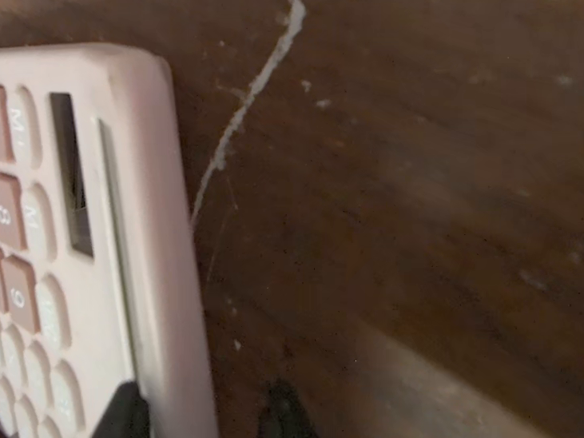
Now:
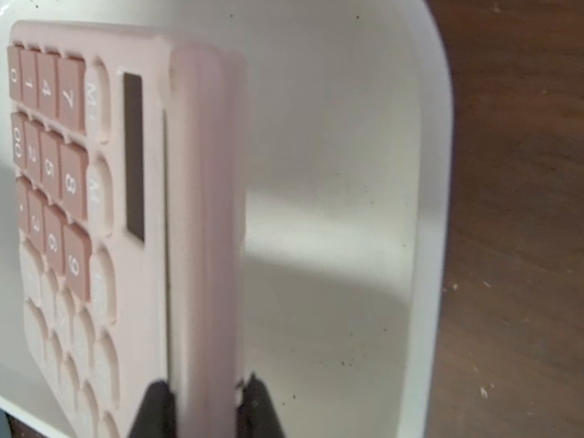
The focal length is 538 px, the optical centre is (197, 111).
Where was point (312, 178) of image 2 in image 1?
out of view
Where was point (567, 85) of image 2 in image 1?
out of view
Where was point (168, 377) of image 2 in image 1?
on the gripper
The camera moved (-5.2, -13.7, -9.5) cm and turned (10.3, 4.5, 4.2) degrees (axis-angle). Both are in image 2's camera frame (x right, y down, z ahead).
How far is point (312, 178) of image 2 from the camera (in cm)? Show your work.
Same point in image 1: out of view, so can't triangulate
Estimated depth ≈ 19.1 cm
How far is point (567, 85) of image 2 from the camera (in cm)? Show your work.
Same point in image 1: out of view, so can't triangulate
Estimated depth ≈ 15.4 cm
